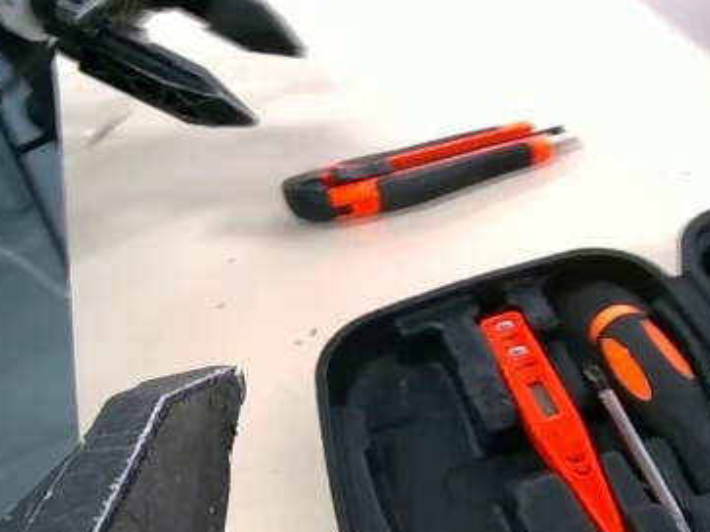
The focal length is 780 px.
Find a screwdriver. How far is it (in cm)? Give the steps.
Location: (656, 378)
Edge pixels: (627, 406), (688, 360)
Size in the image = √((688 − 627)² + (406 − 360)²) = 76 px
True size ≈ 2.6 cm
Depth = focal length × true size ÷ size in the image = 780 × 2.6 ÷ 76 = 26.7 cm
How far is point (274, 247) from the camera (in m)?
0.374
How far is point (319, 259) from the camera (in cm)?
36.6
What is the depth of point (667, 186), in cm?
38.1
